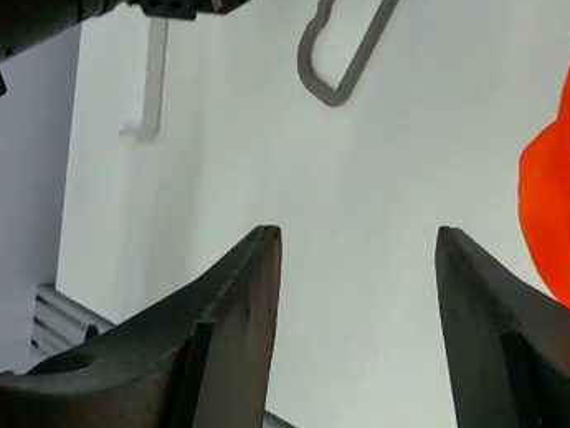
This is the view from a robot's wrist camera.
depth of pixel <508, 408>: 8.1 centimetres
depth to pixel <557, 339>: 8.0 centimetres
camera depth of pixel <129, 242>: 72.8 centimetres
